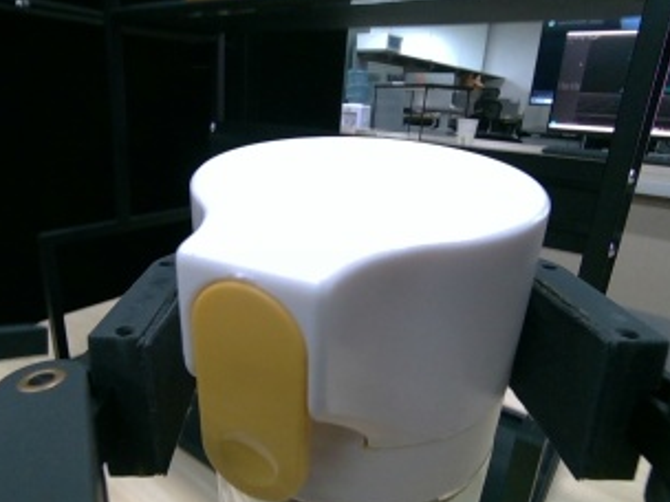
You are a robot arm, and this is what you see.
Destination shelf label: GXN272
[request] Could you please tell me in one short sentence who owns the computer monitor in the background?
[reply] I'm sorry, but the photo can't show who owns the monitor.
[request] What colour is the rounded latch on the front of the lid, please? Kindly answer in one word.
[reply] Yellow
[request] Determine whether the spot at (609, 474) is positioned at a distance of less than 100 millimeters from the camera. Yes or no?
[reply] yes
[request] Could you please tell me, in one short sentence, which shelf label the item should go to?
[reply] The item should go to the shelf labelled GXN272.
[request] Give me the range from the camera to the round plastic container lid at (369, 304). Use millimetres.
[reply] 61
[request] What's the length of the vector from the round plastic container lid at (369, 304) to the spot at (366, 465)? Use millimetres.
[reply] 29
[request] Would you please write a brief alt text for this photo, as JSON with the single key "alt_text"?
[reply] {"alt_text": "A round white lid with a coloured latch on its front, between two dark gripper jaws, with a room in the background."}
